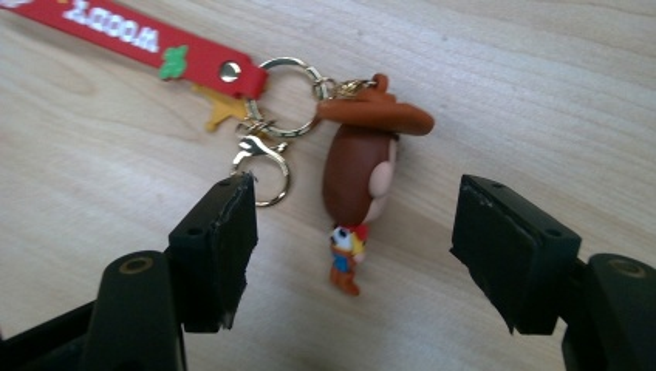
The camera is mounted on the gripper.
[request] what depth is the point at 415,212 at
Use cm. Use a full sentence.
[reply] Relative to the camera, the point at 415,212 sits at a depth of 13.3 cm.
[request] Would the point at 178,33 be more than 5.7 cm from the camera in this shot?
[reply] yes
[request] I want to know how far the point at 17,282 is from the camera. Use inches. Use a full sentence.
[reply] In this image, the depth of the point at 17,282 is roughly 5.4 in.
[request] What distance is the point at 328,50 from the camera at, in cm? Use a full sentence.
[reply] The camera sees the point at 328,50 at a depth of 13.2 cm.
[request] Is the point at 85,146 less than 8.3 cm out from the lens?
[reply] no
